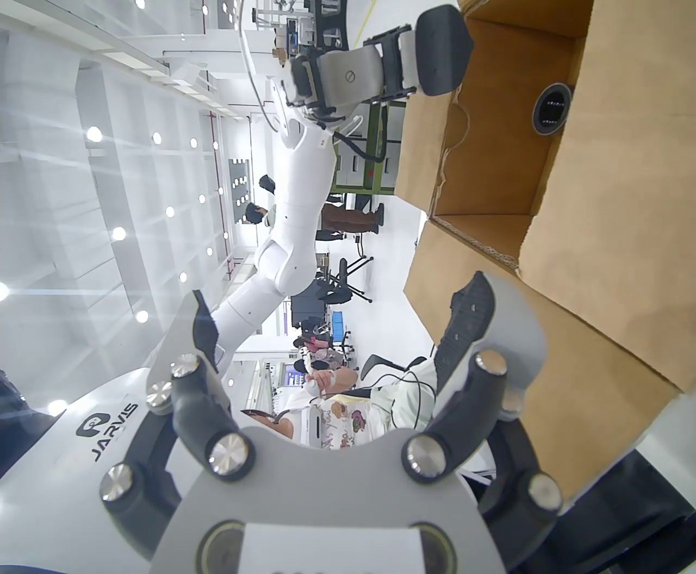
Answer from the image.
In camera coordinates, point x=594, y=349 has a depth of 15 cm.
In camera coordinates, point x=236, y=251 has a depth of 673 cm.
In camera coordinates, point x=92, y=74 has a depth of 369 cm.
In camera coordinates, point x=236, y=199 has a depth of 655 cm.
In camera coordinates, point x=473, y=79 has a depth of 29 cm.
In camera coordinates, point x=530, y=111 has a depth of 32 cm.
